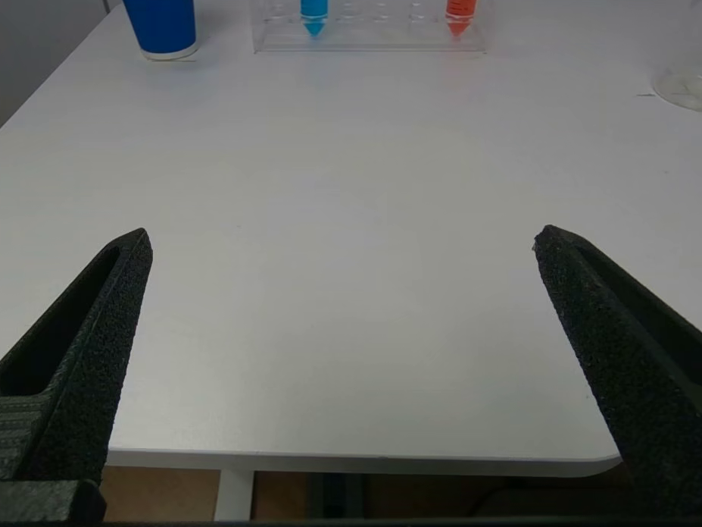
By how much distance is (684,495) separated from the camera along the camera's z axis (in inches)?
2.99

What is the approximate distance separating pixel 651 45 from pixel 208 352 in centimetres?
55.5

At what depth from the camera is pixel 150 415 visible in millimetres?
222

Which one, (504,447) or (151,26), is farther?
(151,26)

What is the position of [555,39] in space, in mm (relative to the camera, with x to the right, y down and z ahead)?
(218, -240, 537)

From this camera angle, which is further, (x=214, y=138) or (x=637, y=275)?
(x=214, y=138)

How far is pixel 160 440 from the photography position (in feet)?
0.704

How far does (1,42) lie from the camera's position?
69.0 cm

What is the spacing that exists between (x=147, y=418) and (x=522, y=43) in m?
0.514

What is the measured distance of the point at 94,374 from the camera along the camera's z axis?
0.084 metres

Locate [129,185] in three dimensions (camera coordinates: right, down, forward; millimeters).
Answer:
(-160, -56, 340)

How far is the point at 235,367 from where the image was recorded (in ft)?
0.794

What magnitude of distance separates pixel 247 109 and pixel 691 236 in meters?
0.339

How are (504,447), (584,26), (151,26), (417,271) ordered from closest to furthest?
(504,447)
(417,271)
(151,26)
(584,26)

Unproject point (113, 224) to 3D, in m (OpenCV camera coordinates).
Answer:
(-0.157, -0.026, 0.311)

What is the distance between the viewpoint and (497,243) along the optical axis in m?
0.309

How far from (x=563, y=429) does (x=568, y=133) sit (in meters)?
0.262

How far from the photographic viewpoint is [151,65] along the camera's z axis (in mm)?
479

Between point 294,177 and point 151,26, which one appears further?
point 151,26

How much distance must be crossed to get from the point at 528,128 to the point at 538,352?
220mm

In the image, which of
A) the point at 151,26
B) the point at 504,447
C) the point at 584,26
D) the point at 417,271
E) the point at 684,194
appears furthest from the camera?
the point at 584,26

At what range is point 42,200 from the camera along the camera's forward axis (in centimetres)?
32.4

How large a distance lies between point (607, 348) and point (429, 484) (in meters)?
0.184
